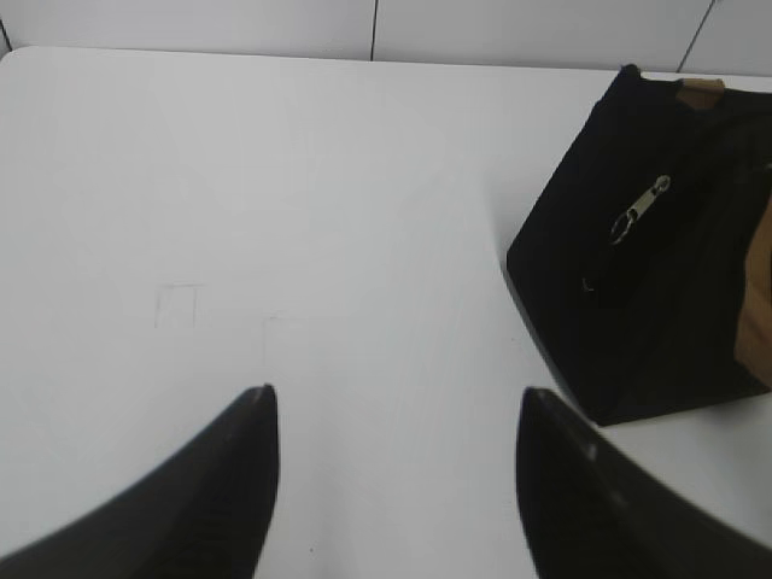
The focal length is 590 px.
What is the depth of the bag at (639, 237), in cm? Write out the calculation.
Actual size ~ 21.0 cm
Edge pixels: (639, 72), (639, 417)
Size in the image = 417 - 72 = 345 px
Distance = focal length * actual size / size in the image = 590 * 21.0 / 345 = 35.9 cm
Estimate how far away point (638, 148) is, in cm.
33.6
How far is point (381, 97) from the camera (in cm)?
64.0
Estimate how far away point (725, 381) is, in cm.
38.5
